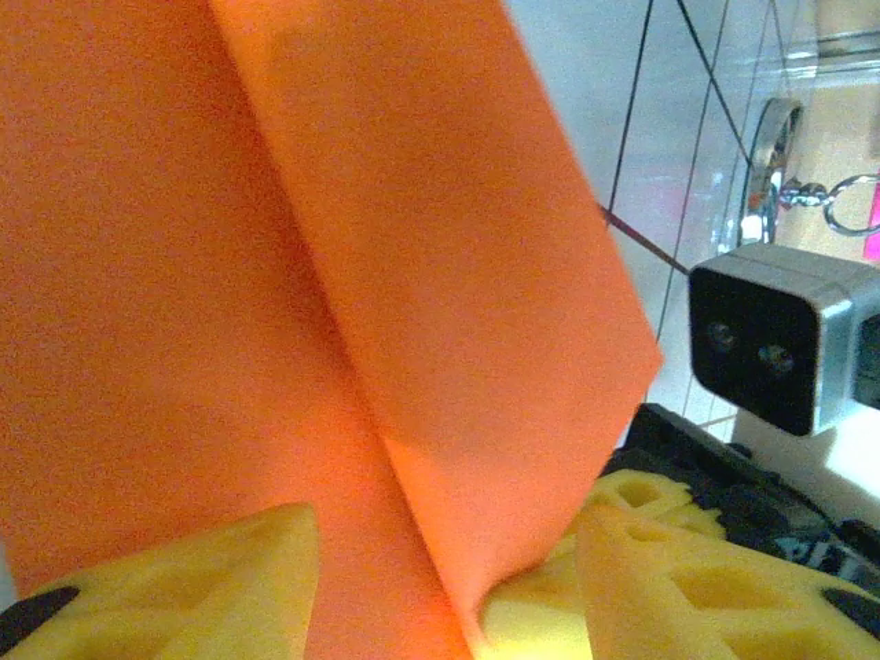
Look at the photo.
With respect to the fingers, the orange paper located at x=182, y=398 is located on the left.
